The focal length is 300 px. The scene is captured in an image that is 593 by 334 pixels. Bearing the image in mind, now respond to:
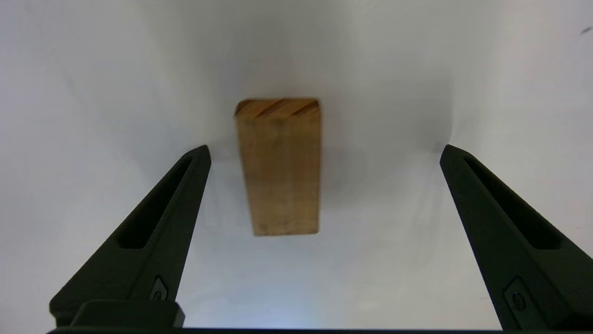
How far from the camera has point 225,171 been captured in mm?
165

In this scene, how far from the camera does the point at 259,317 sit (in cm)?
25.1

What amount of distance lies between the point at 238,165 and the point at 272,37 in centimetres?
6.8

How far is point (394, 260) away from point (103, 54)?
216 millimetres

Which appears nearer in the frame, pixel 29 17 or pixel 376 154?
pixel 29 17

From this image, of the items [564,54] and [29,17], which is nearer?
[29,17]

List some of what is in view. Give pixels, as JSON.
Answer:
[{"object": "slab", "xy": [279, 164]}]

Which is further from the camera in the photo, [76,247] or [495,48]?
[76,247]

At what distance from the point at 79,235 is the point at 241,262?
103 mm

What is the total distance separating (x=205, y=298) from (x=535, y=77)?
25.4cm

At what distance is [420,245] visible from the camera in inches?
8.38

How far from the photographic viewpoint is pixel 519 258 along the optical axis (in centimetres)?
8.0

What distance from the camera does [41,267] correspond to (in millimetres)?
200

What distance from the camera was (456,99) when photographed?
0.497 feet

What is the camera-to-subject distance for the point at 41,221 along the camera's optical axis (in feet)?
0.584

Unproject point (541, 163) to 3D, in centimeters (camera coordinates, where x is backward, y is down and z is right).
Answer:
(-17.8, -0.3, 14.6)

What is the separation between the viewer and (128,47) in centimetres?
12.8

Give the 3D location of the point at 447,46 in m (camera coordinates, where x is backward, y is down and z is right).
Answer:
(-0.137, -0.056, 0.069)
